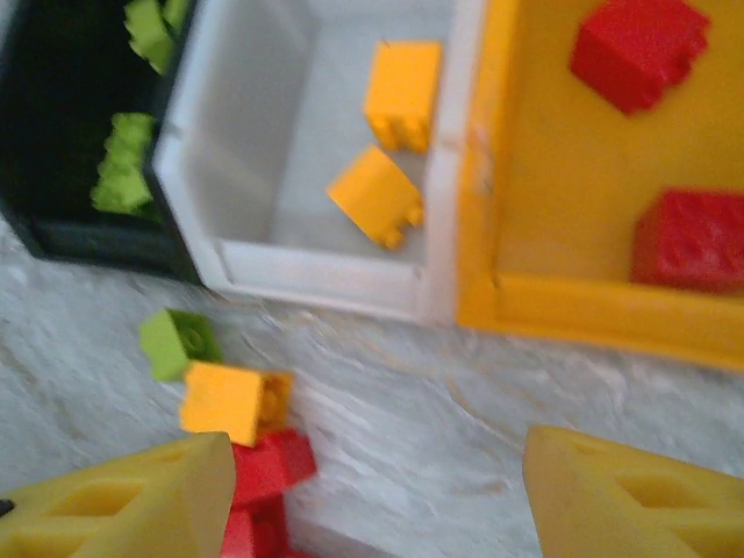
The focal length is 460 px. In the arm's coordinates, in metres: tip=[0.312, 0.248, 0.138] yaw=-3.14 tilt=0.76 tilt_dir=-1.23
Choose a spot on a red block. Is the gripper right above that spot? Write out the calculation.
Red block: at (639, 47)
Spot straight below the gripper: (458, 423)
Offset right in the image ≈ 0.087 m
Offset up in the image ≈ 0.146 m
Image right, in the arm's axes = (cos(yaw), sin(yaw)) = (cos(-3.14), sin(-3.14)) = (-1.000, -0.002)
Image up, in the arm's axes = (-sin(yaw), cos(yaw)) = (0.002, -1.000)
Move = offset right × image right + offset up × image up = 0.087 × (-1.000, -0.002) + 0.146 × (0.002, -1.000) = (-0.087, -0.146) m
New position = tip + move = (0.312, 0.248) + (-0.087, -0.146) = (0.225, 0.102) m
Length of the move = √((-0.087)² + (-0.146)²) = 0.170 m
Lined up (within 0.02 m)? 0.170 ≥ 0.02, so no
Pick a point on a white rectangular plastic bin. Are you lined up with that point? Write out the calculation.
White rectangular plastic bin: at (264, 124)
Spot straight below the gripper: (458, 423)
Offset right in the image ≈ -0.083 m
Offset up in the image ≈ 0.146 m
Image right, in the arm's axes = (cos(yaw), sin(yaw)) = (cos(-3.14), sin(-3.14)) = (-1.000, -0.002)
Image up, in the arm's axes = (-sin(yaw), cos(yaw)) = (0.002, -1.000)
Move = offset right × image right + offset up × image up = -0.083 × (-1.000, -0.002) + 0.146 × (0.002, -1.000) = (0.083, -0.146) m
New position = tip + move = (0.312, 0.248) + (0.083, -0.146) = (0.395, 0.102) m
Length of the move = √(0.083² + (-0.146)²) = 0.168 m
Lined up (within 0.02 m)? 0.168 ≥ 0.02, so no
